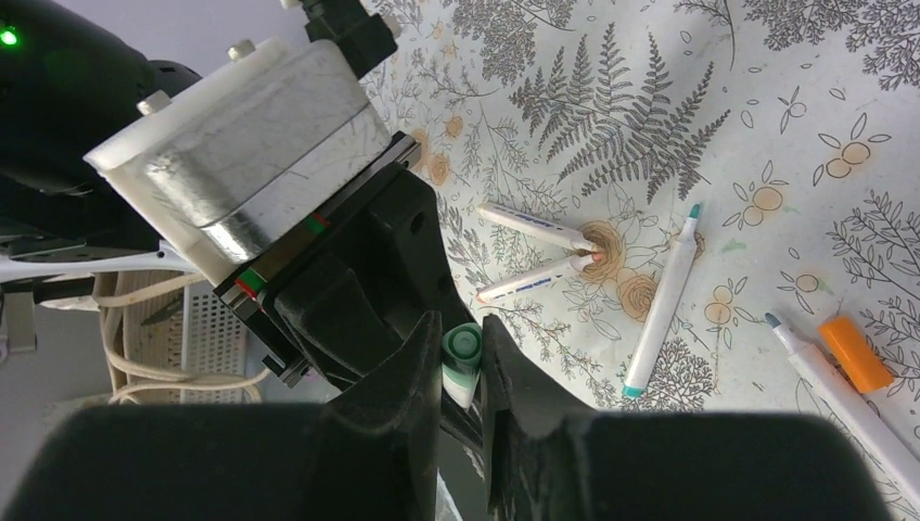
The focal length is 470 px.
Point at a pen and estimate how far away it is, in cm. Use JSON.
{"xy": [675, 274], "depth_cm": 24.9}
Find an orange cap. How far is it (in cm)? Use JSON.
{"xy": [870, 377], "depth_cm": 18.8}
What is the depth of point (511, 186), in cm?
34.9
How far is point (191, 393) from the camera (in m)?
0.73
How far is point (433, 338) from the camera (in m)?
0.12
